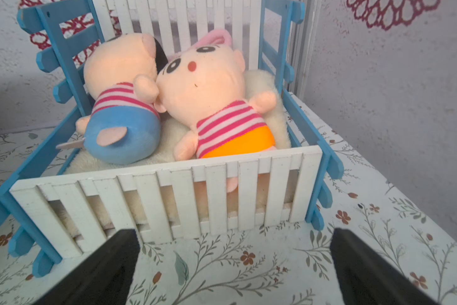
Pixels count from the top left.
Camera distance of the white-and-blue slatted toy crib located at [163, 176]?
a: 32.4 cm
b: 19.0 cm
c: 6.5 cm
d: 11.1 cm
b
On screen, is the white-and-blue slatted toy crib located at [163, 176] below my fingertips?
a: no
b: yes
a
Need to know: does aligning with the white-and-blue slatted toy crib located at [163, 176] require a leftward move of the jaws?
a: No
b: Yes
b
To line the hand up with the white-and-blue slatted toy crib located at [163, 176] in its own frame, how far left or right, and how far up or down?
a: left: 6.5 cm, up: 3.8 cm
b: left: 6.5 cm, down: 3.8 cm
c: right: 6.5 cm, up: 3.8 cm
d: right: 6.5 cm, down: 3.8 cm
b
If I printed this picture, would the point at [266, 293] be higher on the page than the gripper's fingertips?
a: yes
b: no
b
